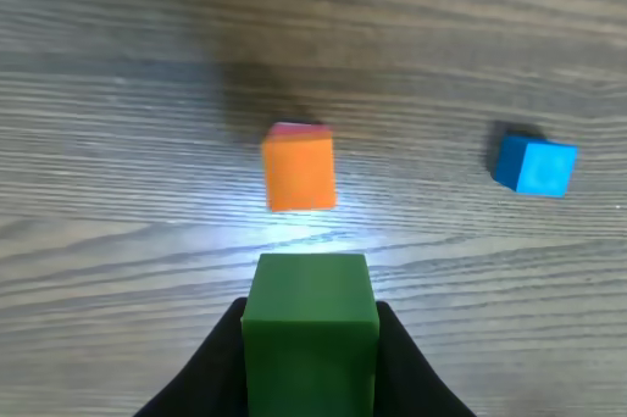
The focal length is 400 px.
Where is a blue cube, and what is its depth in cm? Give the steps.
Location: (533, 165)
Edge pixels: (528, 194), (540, 139)
Span in the image = √((540 - 528)² + (194 - 139)²) = 56 px
Real span ≈ 2.8 cm
Depth = focal length · real span / span in the image = 400 · 2.8 / 56 = 20.0 cm
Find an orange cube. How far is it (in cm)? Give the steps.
Location: (300, 171)
Edge pixels: (265, 168), (333, 164)
Span in the image = √((333 - 265)² + (168 - 164)²) = 68 px
Real span ≈ 2.8 cm
Depth = focal length · real span / span in the image = 400 · 2.8 / 68 = 16.5 cm
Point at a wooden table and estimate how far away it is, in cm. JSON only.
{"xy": [68, 223], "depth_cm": 23.3}
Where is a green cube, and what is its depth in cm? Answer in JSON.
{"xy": [309, 313], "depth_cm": 7.8}
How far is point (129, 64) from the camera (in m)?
0.21
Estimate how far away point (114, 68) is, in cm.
20.9
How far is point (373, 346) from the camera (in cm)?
7.7
